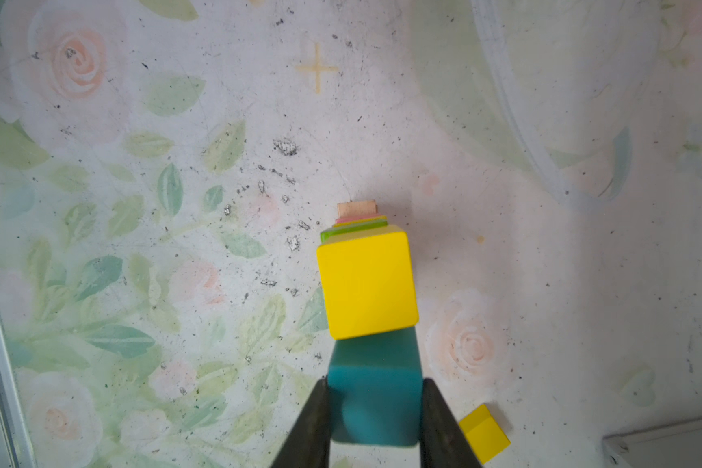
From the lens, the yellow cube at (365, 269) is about 8.7 centimetres away.
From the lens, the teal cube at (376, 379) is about 8.5 centimetres away.
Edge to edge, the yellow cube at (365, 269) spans 2.9 centimetres.
